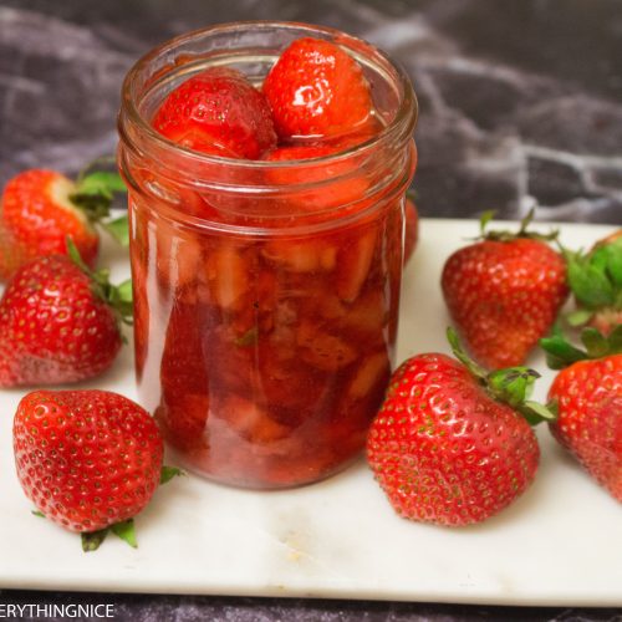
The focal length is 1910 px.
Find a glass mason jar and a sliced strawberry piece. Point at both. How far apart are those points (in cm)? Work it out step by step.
Glass mason jar: pixel (264, 273), depth ≈ 45.0 cm
Sliced strawberry piece: pixel (218, 115), depth ≈ 45.2 cm
Gap across the image ≈ 3.9 cm
Depth gap = 45.2 - 45.0 = 0.2 cm
Total distance = sqrt(gap across the image^2 + depth gap^2) = sqrt(3.9^2 + 0.2^2) = 3.9 cm
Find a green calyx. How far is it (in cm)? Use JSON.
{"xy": [505, 383], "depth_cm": 47.2}
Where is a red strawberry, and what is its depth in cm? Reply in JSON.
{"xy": [454, 438], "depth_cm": 46.4}
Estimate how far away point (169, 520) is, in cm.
48.1
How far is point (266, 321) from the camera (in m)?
0.457
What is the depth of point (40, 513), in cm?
47.6
